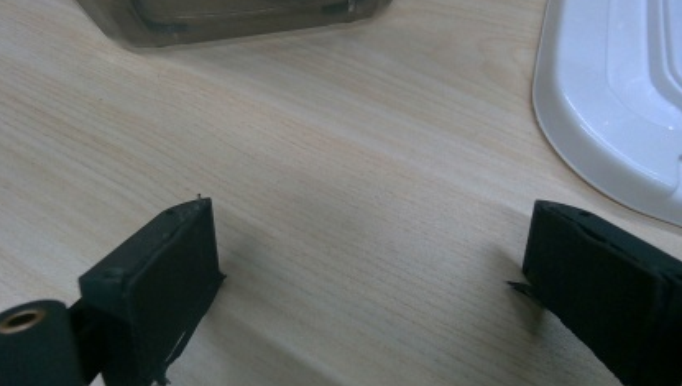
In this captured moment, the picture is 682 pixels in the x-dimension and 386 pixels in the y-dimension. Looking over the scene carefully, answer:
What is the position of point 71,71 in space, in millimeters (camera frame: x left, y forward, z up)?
(104, 136, 47)

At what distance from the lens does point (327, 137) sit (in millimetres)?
122

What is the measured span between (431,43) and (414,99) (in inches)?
1.23

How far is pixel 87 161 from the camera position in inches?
4.59

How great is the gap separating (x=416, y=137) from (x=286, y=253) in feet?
0.193

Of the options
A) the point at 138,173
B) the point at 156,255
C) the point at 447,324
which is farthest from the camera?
the point at 138,173

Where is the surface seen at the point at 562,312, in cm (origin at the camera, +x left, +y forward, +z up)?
(-4.9, 7.9, -2.7)

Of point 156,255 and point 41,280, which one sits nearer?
point 156,255

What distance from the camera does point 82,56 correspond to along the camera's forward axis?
0.139 m

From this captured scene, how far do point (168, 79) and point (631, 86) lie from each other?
16.6 centimetres

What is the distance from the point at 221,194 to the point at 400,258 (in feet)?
0.191

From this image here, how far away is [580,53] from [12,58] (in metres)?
0.213

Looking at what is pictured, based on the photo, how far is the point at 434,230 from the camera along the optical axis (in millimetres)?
107

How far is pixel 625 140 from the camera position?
0.349ft

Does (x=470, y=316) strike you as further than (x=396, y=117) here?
No

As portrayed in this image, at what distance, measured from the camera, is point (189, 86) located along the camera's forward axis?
13.2cm

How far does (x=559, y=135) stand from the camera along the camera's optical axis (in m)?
0.117

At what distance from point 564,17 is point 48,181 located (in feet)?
0.616

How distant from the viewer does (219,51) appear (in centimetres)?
14.1

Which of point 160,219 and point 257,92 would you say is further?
point 257,92

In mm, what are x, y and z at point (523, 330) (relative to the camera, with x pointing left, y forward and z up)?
(-48, 94, -36)

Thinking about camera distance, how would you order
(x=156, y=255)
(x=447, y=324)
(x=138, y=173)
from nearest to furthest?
1. (x=156, y=255)
2. (x=447, y=324)
3. (x=138, y=173)

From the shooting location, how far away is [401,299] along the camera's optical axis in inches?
3.82
